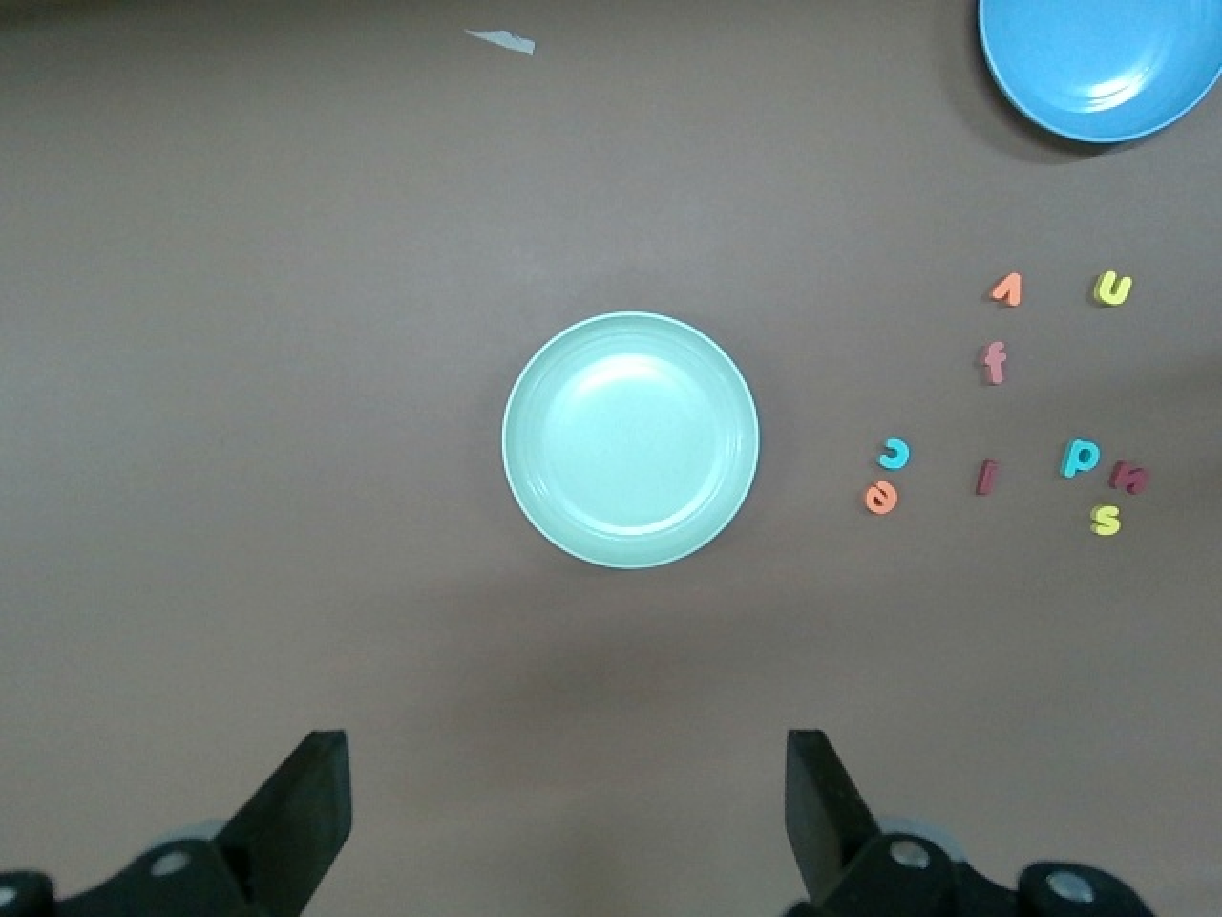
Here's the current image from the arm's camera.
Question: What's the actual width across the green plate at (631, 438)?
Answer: Around 0.20 metres across.

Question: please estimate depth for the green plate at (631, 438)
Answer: The camera is 0.59 metres from the green plate at (631, 438).

